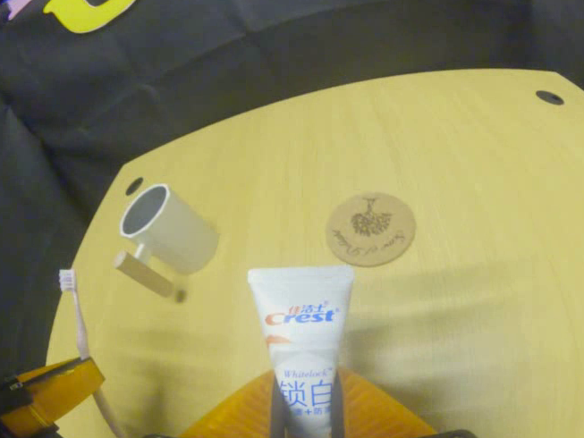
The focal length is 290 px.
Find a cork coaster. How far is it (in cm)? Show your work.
Position in the image: (372, 219)
Edge pixels: (326, 229), (414, 229)
Size in the image = 414 - 326 = 88 px
Real size ≈ 9.3 cm
Distance from the camera = focal length · real size / size in the image = 290 · 9.3 / 88 = 30.6 cm
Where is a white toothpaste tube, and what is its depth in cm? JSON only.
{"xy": [300, 295], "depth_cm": 11.2}
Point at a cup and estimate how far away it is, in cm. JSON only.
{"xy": [165, 228], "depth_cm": 27.1}
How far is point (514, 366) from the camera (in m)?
0.170
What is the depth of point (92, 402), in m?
0.286
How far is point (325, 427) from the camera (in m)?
0.113
